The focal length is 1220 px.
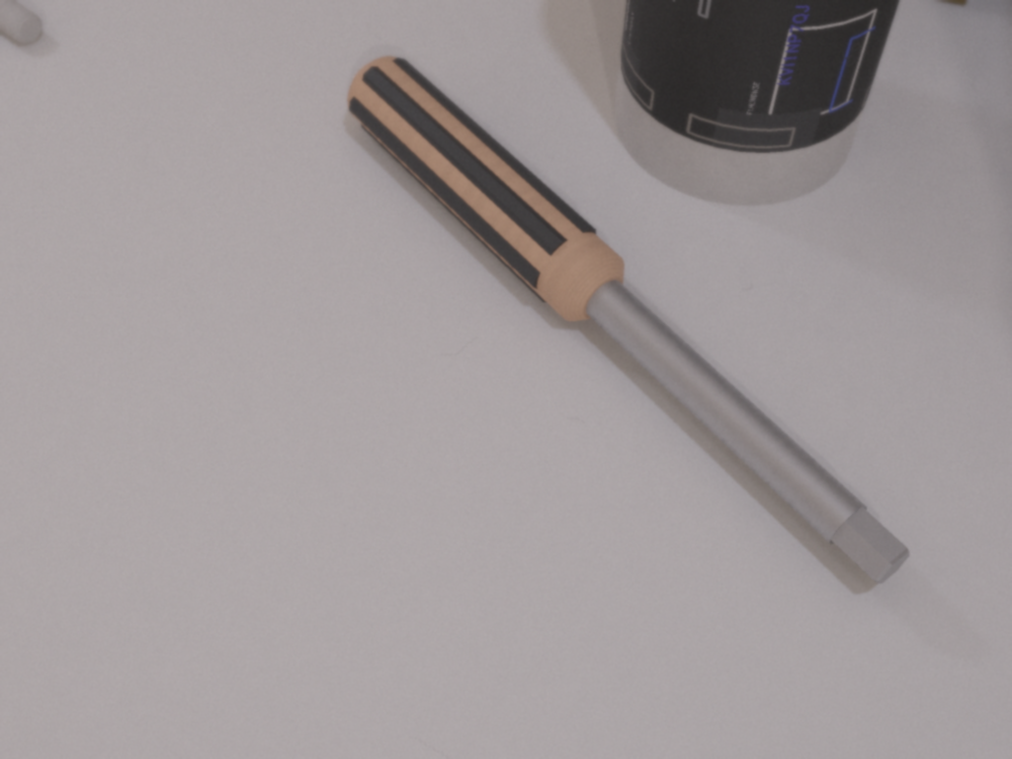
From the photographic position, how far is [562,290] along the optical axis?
22.5cm

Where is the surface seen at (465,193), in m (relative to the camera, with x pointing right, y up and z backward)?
(-0.008, 0.036, -0.239)

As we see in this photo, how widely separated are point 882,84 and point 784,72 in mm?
63

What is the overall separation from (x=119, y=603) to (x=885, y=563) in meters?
0.12

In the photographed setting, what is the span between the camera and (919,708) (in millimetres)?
192

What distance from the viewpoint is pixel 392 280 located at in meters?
0.24

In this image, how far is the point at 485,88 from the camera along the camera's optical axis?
276mm

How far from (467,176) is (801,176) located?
7.0 centimetres

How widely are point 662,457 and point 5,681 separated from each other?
11.5 cm

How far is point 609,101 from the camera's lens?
0.900 ft

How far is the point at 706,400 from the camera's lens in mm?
212

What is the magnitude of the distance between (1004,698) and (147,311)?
16.7cm

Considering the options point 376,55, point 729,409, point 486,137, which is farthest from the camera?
point 376,55

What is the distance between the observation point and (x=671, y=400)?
0.23 m

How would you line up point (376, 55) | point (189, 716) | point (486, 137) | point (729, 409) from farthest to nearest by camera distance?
point (376, 55) → point (486, 137) → point (729, 409) → point (189, 716)

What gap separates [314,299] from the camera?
23.9 centimetres

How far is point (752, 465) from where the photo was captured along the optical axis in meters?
0.21

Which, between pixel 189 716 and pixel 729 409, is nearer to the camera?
pixel 189 716

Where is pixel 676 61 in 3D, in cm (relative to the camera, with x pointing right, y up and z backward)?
(3.3, 6.1, -23.4)

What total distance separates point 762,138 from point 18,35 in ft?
0.56

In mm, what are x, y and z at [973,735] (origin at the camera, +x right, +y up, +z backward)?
(73, -55, -189)

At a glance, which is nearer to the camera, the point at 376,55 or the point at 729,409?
the point at 729,409
